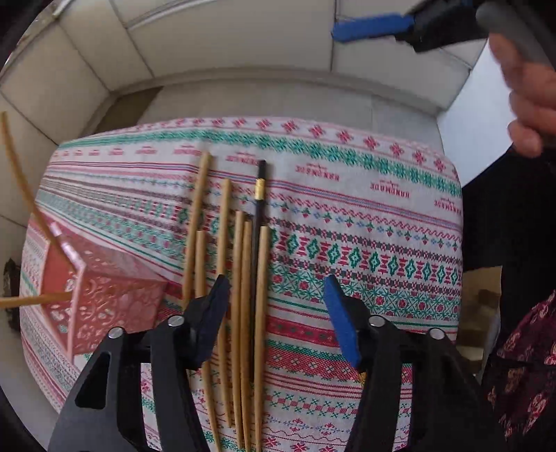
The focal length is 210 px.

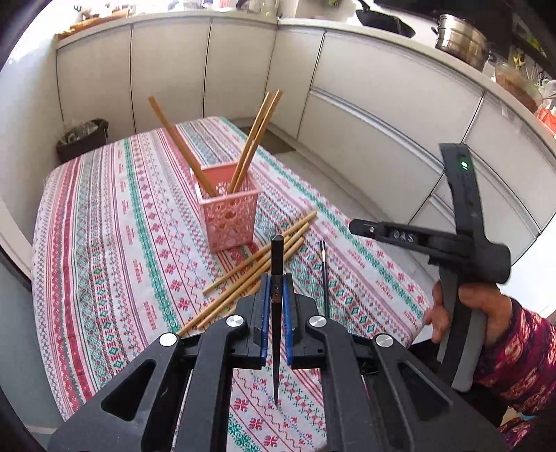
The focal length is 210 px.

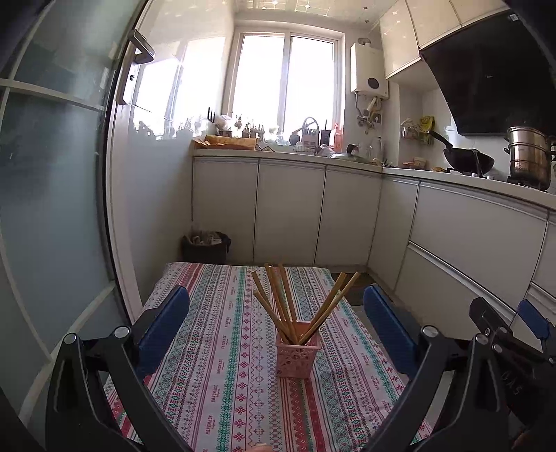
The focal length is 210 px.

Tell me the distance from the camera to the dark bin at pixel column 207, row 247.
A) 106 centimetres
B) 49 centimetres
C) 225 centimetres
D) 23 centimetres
A
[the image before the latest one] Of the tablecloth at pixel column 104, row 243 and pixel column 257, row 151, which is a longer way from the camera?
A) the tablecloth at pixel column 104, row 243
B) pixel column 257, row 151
B
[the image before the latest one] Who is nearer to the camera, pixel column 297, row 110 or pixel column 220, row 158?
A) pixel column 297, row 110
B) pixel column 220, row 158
B
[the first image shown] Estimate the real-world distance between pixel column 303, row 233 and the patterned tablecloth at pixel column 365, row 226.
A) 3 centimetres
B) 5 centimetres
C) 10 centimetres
B
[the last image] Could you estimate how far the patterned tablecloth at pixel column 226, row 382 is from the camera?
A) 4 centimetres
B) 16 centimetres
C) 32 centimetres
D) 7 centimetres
C
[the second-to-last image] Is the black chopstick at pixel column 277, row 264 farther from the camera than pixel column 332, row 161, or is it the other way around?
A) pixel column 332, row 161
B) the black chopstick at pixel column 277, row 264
A
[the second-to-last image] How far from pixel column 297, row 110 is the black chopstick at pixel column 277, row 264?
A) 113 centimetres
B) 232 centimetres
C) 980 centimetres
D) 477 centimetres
A
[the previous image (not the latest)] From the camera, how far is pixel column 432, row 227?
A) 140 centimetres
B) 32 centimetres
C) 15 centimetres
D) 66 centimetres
D
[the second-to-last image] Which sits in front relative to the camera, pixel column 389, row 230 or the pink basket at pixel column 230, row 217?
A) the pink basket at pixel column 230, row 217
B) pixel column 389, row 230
B
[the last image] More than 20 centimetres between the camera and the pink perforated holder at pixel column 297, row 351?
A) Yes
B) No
A
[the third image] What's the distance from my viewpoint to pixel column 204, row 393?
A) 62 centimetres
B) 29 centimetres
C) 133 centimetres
B
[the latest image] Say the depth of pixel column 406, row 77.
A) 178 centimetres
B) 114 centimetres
B
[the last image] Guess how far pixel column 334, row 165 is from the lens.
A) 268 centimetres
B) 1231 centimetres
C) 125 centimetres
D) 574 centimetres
C
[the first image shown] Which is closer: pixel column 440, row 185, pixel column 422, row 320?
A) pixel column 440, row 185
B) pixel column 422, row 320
B
